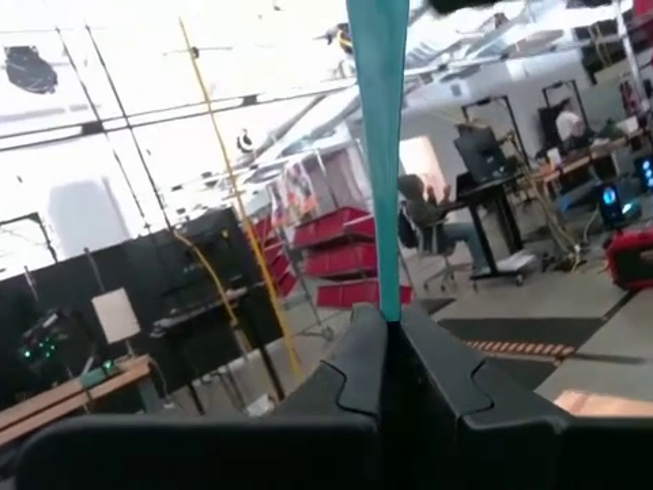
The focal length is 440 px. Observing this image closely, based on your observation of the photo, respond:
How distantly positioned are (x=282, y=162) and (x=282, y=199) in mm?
376

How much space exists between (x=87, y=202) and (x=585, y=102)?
16.211 feet

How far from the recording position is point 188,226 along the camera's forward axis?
2836mm

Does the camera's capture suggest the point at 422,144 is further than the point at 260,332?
Yes

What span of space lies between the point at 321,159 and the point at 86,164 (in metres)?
2.092

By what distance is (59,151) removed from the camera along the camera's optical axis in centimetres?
375.6

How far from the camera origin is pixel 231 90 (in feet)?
14.358

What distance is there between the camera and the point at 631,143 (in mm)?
3975

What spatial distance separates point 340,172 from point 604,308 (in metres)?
2.699

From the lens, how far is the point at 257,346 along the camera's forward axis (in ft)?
9.155

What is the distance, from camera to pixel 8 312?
2.737 m

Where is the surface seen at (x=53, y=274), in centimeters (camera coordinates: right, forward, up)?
(-165.3, 277.0, -17.8)

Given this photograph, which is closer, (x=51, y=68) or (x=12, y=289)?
(x=12, y=289)

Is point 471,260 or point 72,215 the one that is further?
point 471,260

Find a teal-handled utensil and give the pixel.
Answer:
(378, 150)

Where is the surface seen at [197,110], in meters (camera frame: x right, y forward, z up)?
(-1.196, 4.212, 1.255)

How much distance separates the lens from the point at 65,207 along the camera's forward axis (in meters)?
3.680

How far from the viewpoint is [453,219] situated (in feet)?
14.130
